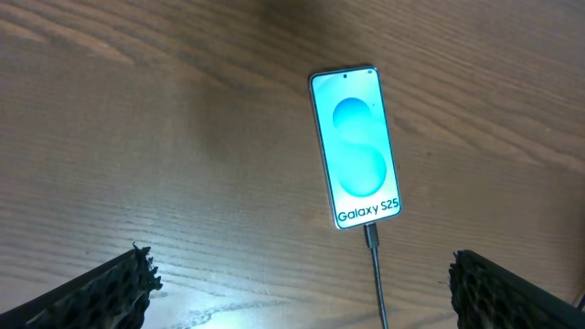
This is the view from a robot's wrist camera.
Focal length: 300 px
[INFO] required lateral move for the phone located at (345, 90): right
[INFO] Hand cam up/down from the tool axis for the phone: up
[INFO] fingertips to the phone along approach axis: 206 mm
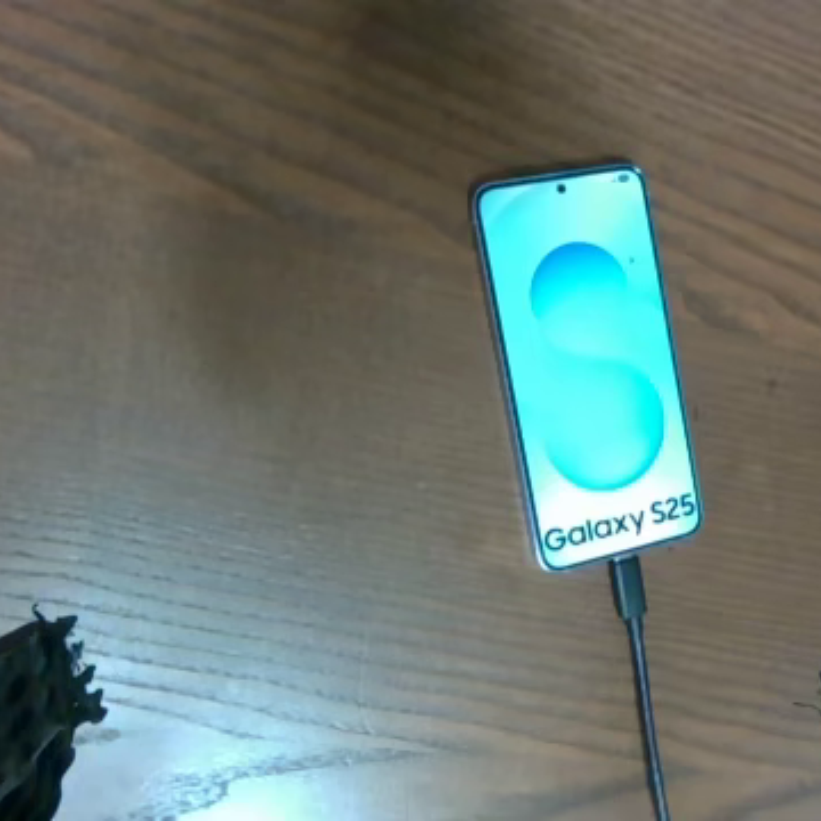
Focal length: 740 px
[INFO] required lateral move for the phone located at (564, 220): right
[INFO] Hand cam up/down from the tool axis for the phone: up
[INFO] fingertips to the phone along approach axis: 207 mm
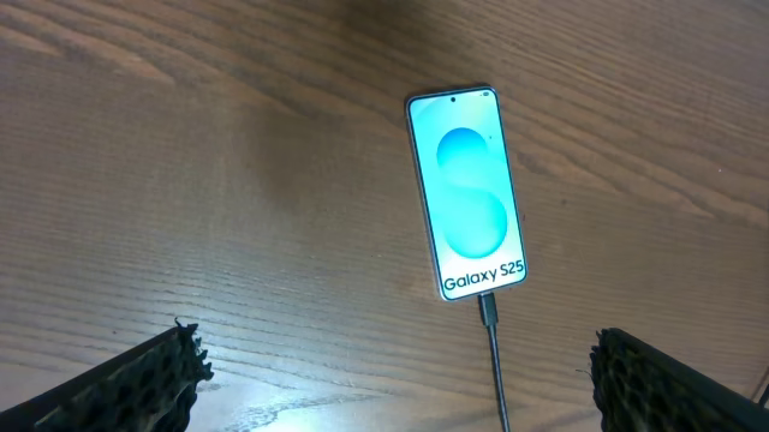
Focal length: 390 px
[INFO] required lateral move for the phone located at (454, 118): right
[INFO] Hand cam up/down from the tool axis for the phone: up
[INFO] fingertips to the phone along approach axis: 206 mm
